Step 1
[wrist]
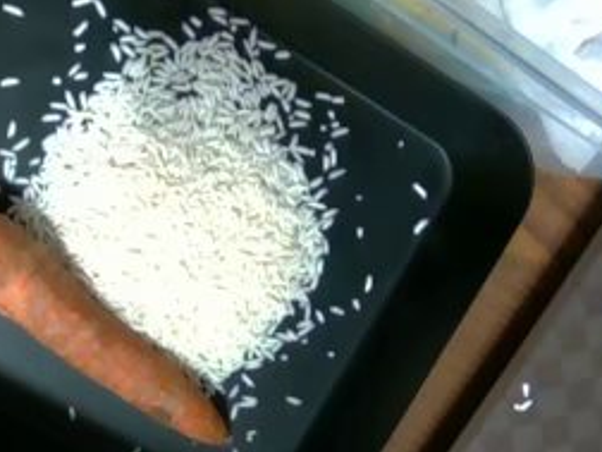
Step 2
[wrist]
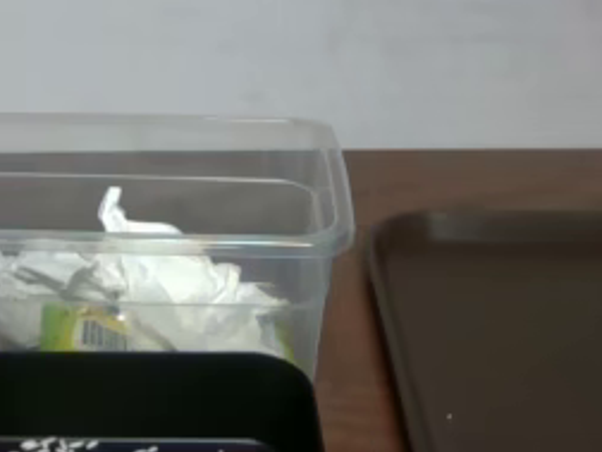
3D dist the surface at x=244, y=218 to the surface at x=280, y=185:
0.03 m
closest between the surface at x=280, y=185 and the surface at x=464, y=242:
The surface at x=280, y=185
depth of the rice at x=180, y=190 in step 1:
0.28 m
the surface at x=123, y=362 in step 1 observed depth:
0.26 m
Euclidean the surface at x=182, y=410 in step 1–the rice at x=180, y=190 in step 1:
0.08 m
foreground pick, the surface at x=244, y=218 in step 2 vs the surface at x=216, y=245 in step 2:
The surface at x=216, y=245 in step 2
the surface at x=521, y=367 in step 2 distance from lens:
0.39 m
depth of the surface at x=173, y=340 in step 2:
0.32 m
